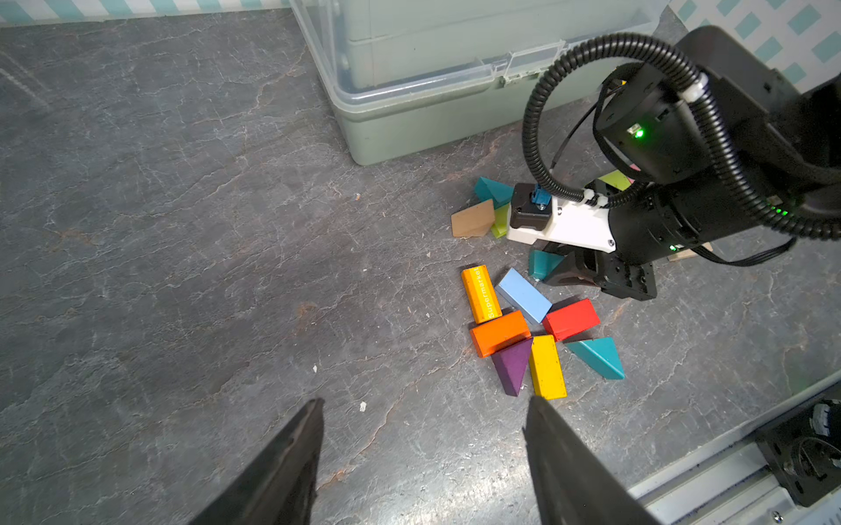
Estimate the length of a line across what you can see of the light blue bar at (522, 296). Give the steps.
Actual size: about 6.1 cm
Edges: (502, 278), (545, 316)
Apparent size = sqrt((545 - 502)^2 + (316 - 278)^2) = 57 px
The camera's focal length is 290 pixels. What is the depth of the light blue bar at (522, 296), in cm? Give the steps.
Distance = focal length * actual size / apparent size = 290 * 6.1 / 57 = 31.0 cm
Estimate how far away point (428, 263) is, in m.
0.349
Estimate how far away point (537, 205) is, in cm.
25.9
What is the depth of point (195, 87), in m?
0.390
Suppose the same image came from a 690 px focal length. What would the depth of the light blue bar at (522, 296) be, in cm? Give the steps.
Distance = focal length * actual size / apparent size = 690 * 6.1 / 57 = 73.8 cm
